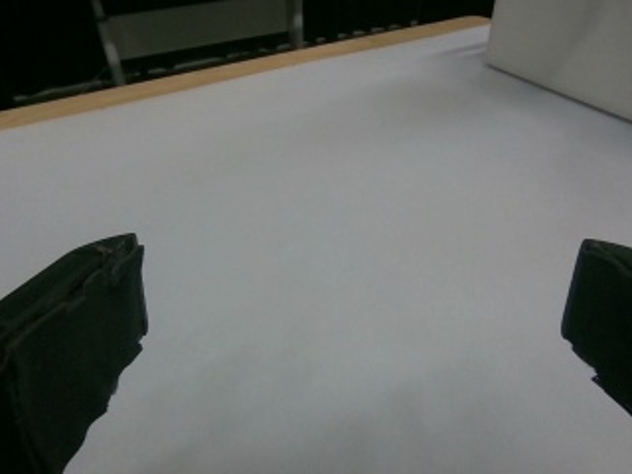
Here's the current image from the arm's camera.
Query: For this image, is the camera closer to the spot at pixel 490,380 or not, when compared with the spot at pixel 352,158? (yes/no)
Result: Yes
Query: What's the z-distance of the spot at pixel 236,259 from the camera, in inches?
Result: 9.5 in from the camera.
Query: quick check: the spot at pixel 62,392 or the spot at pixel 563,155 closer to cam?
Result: The closer one is the spot at pixel 62,392.
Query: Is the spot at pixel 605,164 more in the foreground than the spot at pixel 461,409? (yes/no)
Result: No
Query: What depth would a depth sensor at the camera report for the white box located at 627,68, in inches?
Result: Close to 13.7 in.
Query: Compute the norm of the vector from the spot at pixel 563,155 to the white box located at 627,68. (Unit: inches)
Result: Around 4.0 in.
